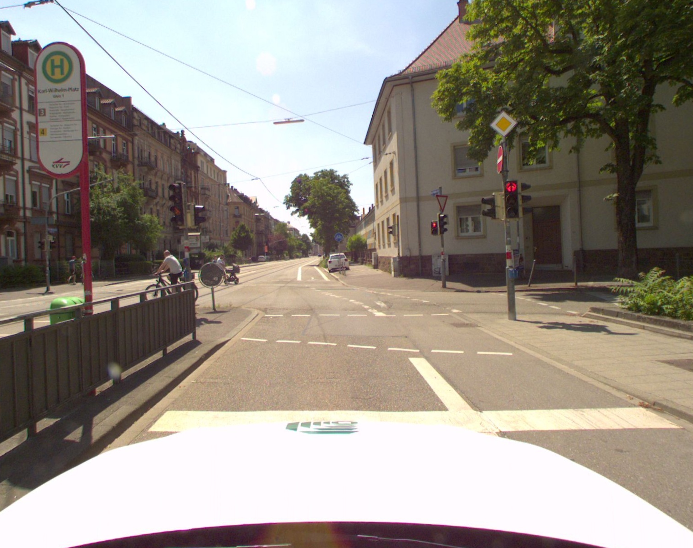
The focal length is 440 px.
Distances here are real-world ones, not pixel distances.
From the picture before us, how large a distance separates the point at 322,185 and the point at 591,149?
118 feet

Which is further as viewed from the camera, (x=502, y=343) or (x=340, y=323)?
(x=340, y=323)

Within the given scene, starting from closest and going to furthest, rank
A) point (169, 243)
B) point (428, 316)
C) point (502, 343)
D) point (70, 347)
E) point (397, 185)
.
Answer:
point (70, 347) < point (502, 343) < point (428, 316) < point (397, 185) < point (169, 243)

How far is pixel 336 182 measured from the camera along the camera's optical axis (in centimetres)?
6390

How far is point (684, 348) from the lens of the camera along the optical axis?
6.71m

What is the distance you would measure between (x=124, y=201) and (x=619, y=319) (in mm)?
36133

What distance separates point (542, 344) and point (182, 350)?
5.66 m

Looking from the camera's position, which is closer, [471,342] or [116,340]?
[116,340]

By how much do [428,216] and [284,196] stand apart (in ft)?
132

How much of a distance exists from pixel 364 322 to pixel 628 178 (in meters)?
12.3

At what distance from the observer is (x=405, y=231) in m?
23.4

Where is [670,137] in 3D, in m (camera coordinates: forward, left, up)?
(18.68, -13.05, 5.49)

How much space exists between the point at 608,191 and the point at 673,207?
91.7 inches

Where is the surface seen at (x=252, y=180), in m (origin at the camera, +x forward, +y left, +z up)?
(23.89, 5.28, 5.09)

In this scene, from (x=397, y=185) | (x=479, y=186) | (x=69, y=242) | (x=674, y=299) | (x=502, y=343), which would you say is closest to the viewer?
(x=502, y=343)

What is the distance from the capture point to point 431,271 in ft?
75.7

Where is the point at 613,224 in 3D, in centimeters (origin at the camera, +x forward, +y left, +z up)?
(1993, -1143, 213)

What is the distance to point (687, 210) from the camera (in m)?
18.6

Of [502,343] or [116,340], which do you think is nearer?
[116,340]

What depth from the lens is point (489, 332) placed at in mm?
8769

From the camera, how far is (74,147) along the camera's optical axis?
436 cm

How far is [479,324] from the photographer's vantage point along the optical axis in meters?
9.63

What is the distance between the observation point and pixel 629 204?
16.5 meters
